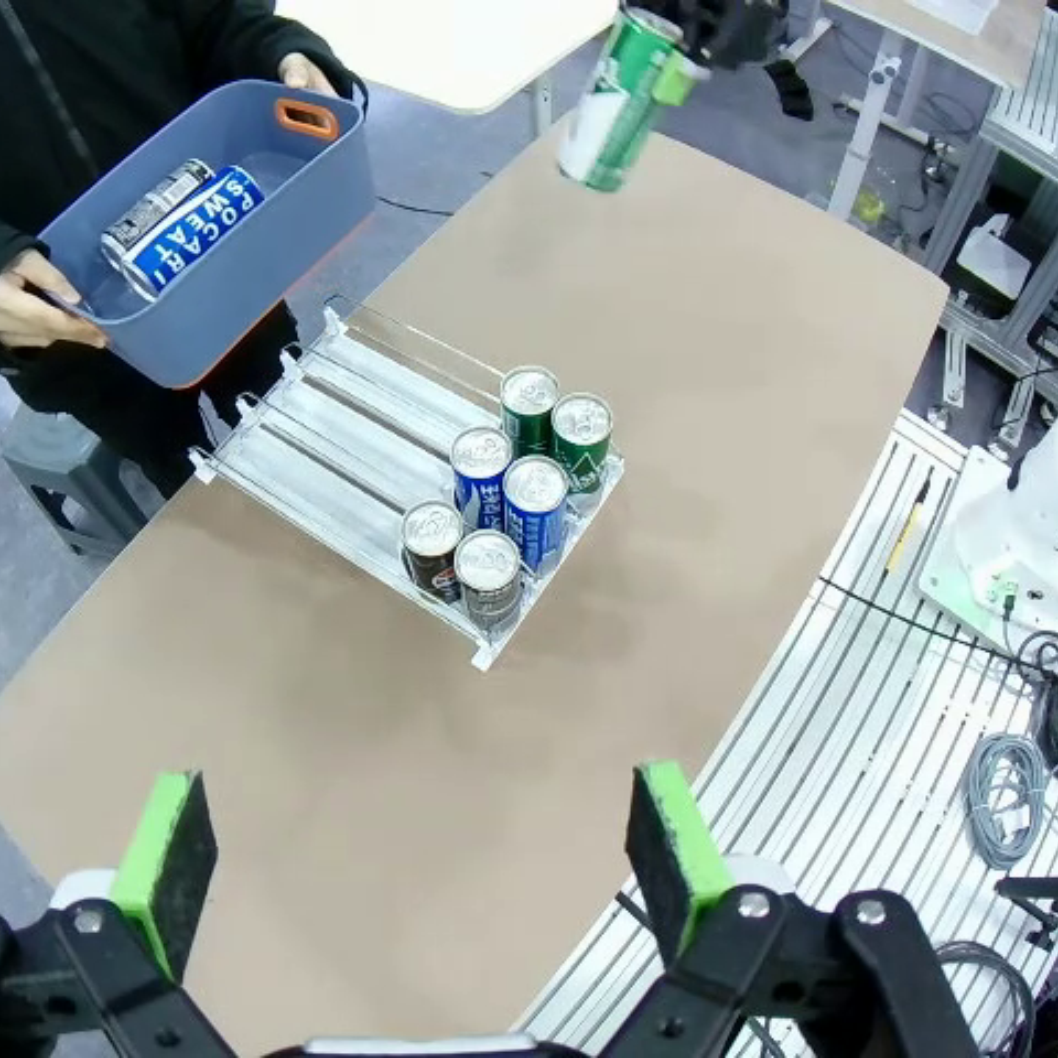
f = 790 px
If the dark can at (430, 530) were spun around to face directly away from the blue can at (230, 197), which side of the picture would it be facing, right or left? Right
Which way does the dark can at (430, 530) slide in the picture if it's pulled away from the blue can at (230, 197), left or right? Right
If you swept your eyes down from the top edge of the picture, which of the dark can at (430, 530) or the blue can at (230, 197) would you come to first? The blue can
